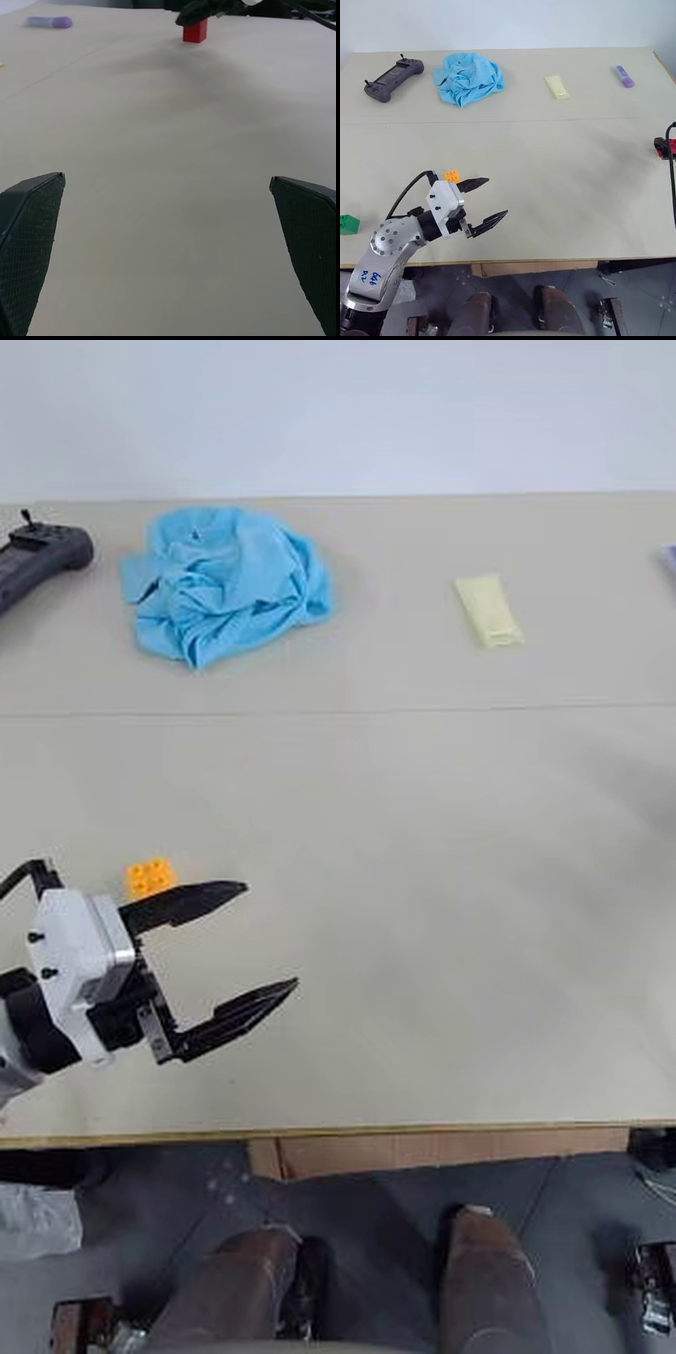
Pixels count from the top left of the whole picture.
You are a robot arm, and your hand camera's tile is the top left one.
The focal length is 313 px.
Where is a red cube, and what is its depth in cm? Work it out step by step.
Position in the image: (194, 30)
Edges: (183, 30), (207, 30)
Apparent span = 207 − 183 = 24 px
Physical span ≈ 4.1 cm
Distance from the camera = focal length × physical span ÷ apparent span = 313 × 4.1 ÷ 24 = 53.5 cm
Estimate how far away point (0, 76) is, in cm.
48.3
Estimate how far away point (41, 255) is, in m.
0.079
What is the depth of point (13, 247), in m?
0.064
